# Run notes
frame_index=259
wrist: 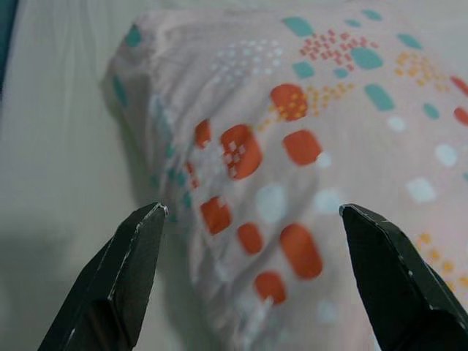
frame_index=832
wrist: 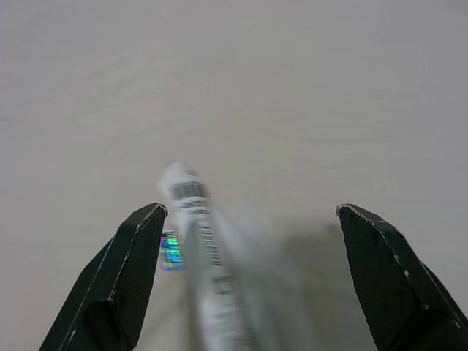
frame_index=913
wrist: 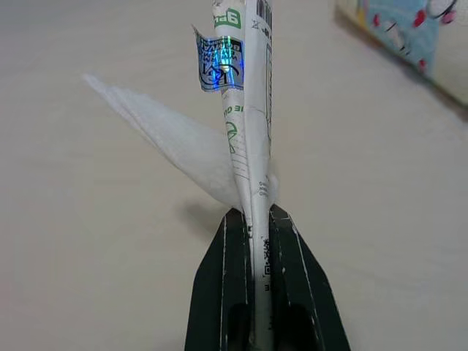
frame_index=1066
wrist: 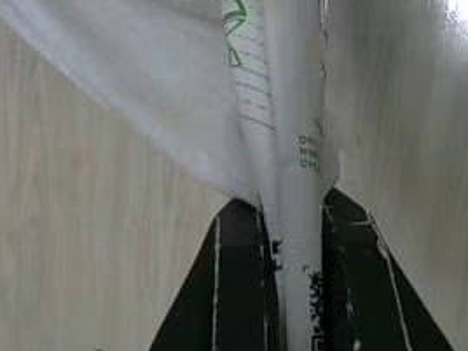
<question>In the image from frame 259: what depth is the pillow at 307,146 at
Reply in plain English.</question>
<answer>Somewhere near 19.9 centimeters.</answer>
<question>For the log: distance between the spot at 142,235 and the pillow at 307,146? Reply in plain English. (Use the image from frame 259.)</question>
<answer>They're about 14.0 centimeters apart.</answer>
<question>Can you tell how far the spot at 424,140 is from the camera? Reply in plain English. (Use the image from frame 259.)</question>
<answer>Depth: 19.9 centimeters.</answer>
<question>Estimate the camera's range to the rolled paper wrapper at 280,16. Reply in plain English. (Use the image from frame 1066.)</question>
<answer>About 9.4 centimeters from the camera.</answer>
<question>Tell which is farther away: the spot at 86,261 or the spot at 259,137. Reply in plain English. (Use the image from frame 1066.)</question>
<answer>The spot at 86,261 is further away.</answer>
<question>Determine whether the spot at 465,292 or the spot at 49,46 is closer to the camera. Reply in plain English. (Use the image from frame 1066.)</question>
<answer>Pretty sure it's the spot at 49,46.</answer>
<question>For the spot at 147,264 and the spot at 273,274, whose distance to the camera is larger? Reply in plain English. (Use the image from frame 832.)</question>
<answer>That's the spot at 273,274.</answer>
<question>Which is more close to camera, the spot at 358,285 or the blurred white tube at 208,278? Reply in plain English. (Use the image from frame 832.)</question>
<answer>The closer one is the spot at 358,285.</answer>
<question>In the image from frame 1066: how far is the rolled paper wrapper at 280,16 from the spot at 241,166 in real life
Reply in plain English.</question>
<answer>The distance is about 2.2 centimeters.</answer>
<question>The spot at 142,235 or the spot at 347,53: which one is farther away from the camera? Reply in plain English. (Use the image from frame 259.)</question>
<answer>My answer is the spot at 347,53.</answer>
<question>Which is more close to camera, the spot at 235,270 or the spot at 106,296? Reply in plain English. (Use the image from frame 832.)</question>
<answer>The spot at 106,296 is closer.</answer>
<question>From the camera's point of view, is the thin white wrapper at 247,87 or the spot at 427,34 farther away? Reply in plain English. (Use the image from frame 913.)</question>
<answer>The spot at 427,34, it's more distant.</answer>
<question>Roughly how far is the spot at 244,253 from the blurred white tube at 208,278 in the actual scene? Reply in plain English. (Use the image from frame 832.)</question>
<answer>Just about 2.2 centimeters.</answer>
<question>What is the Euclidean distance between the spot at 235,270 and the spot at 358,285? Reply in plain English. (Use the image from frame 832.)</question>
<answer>Just about 7.1 centimeters.</answer>
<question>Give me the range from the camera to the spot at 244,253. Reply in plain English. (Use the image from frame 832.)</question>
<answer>I'd say 15.4 centimeters.</answer>
